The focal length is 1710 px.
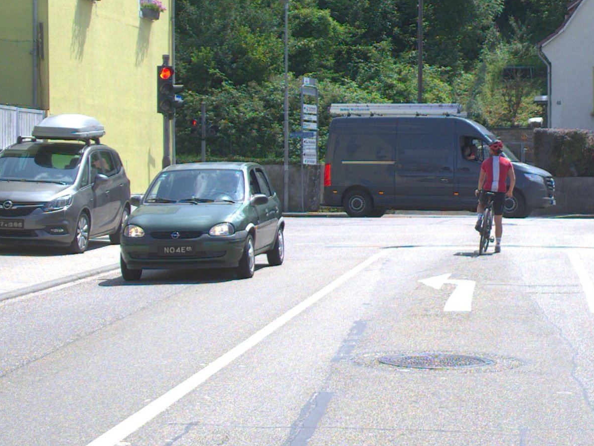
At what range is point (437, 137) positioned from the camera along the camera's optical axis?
43394mm

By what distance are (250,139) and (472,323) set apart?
39.5m

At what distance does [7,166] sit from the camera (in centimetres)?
2626

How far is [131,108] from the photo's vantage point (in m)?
34.8

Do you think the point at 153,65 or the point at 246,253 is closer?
the point at 246,253

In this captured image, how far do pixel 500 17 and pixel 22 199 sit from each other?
2108 inches

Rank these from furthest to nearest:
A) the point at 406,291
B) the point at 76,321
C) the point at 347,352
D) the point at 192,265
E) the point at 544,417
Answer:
the point at 192,265 → the point at 406,291 → the point at 76,321 → the point at 347,352 → the point at 544,417

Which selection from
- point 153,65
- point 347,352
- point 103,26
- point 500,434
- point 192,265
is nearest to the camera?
point 500,434

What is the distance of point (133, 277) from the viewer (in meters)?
21.7

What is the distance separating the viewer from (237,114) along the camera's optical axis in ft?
182

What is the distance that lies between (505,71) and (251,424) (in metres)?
68.6

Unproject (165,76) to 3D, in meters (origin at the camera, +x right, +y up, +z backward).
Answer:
(-2.85, 3.14, -37.01)

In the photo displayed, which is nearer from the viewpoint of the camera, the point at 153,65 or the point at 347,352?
the point at 347,352

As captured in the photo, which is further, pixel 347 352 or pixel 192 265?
pixel 192 265

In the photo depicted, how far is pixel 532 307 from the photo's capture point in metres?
17.0

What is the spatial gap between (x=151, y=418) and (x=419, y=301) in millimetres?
7624

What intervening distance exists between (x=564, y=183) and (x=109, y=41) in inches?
814

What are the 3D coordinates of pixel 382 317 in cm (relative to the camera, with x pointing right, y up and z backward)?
(80, -88, -1604)

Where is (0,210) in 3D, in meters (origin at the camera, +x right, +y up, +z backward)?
(-4.31, 0.18, -25.03)

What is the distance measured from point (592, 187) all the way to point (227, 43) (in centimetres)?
1456

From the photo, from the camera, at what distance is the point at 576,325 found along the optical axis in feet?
50.4

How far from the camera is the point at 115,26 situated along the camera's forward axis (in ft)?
111

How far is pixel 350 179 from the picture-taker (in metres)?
43.8
